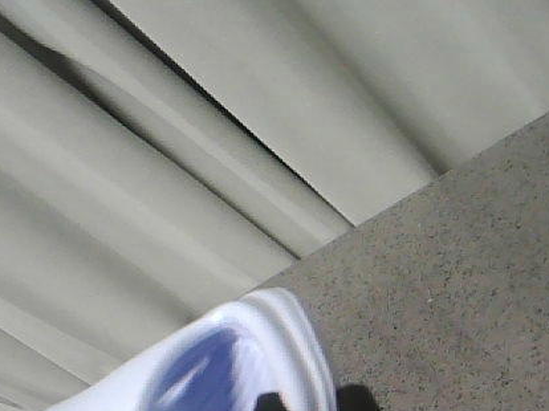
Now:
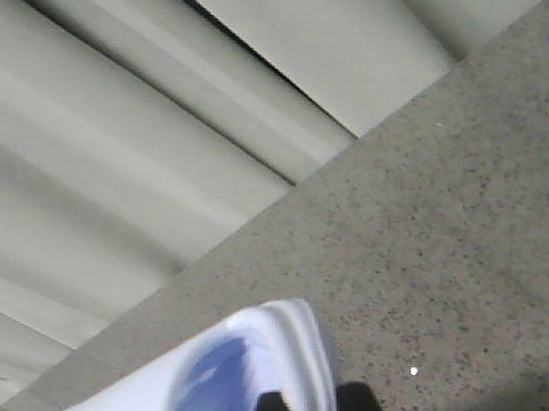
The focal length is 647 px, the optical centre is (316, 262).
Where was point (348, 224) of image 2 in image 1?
[340, 297]
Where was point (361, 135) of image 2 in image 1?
[357, 225]
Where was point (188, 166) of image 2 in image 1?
[211, 236]
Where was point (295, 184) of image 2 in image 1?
[299, 259]
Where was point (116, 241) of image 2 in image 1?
[139, 292]
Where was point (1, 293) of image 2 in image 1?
[34, 329]
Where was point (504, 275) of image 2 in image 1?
[455, 350]
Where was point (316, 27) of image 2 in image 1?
[327, 140]
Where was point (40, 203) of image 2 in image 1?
[80, 255]
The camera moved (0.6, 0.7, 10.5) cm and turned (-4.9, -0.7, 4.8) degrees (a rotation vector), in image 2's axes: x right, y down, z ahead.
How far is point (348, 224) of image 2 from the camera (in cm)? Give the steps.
In image 1: (340, 297)
Lens distortion: small
With the camera's turn undone = (340, 297) rotated by (4.9, 0.7, -4.8) degrees = (348, 239)
Parallax in y = 239 − 224 = 15 px
Pixels from centre = 239 − 262 = -23 px
Depth = (focal length × move down − pixels from centre × move ahead) ÷ parallax = (647 × 0.7 − (-23) × 10.5) ÷ 15 = (452.9 − (-241.5)) ÷ 15 = 694.4 ÷ 15 = 46.3 cm
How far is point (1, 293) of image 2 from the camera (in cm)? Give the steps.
In image 1: (34, 329)
Lens distortion: small
With the camera's turn undone = (34, 329) rotated by (4.9, 0.7, -4.8) degrees = (49, 296)
Parallax in x = 49 − 1 = 48 px
Pixels from centre = 49 − 316 = -267 px
Depth = (focal length × move right − pixels from centre × move ahead) ÷ parallax = (647 × 0.6 − (-267) × 10.5) ÷ 48 = (388.2 − (-2803.5)) ÷ 48 = 3191.7 ÷ 48 = 66.5 cm
